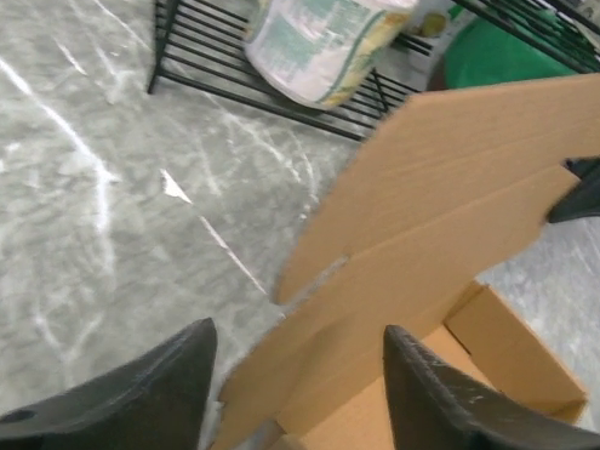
L/R of the brown cardboard paper box at (456, 181) w.r.t. gripper: right
